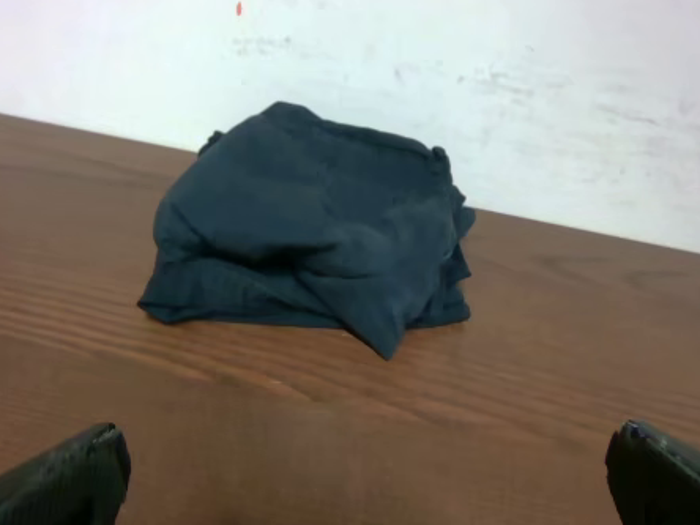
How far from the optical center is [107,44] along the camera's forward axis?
0.567 metres

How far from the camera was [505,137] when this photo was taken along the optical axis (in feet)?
1.852

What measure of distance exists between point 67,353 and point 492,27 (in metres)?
0.473

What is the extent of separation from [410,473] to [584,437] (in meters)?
0.126

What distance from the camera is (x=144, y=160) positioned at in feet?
1.893

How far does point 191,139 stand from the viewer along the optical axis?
613mm

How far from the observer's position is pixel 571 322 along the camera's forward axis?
1.423ft

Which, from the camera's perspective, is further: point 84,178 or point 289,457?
point 84,178

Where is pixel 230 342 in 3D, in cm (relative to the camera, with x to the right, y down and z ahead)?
(-8.0, 5.5, 35.1)

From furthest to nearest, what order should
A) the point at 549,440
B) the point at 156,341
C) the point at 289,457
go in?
1. the point at 156,341
2. the point at 549,440
3. the point at 289,457

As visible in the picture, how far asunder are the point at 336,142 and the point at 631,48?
314mm

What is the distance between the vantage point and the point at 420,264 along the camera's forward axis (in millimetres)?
368

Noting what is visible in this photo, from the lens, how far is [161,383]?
310 millimetres

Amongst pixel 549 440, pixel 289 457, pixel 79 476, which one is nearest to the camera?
pixel 79 476

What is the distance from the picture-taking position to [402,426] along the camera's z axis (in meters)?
0.310

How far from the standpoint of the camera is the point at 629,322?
448 millimetres

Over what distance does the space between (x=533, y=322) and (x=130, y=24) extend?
51.0cm

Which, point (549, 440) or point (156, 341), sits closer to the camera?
point (549, 440)

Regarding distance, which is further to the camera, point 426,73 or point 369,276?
point 426,73

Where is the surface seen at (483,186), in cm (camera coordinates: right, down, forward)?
(15.7, -8.9, 59.7)

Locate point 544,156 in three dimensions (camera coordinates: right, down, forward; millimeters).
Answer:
(220, -119, 569)

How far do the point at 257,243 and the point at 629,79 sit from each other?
1.408 ft

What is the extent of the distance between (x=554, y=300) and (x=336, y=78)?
32.3 cm
